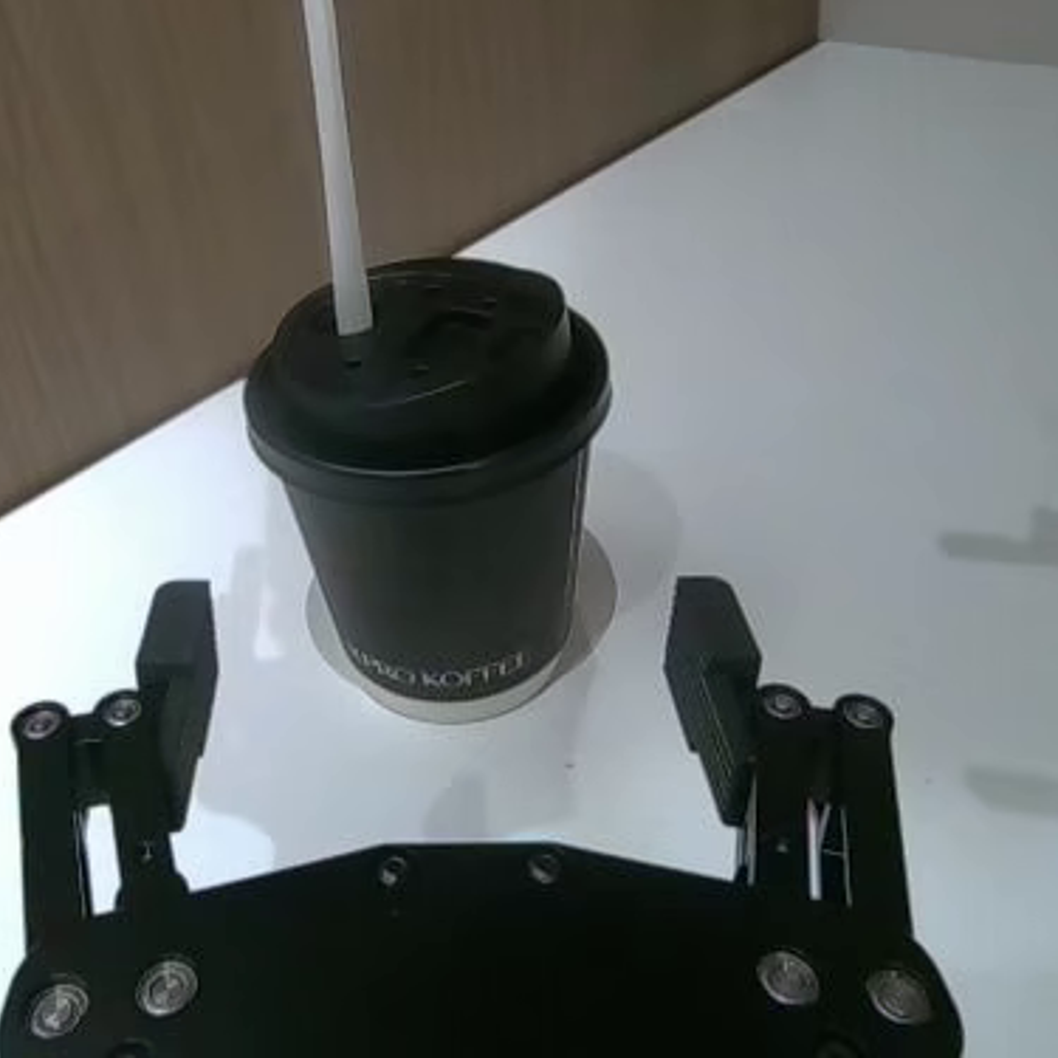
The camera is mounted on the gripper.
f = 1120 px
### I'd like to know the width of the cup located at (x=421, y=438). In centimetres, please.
7.6 cm

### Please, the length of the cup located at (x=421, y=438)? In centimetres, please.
11.8 cm

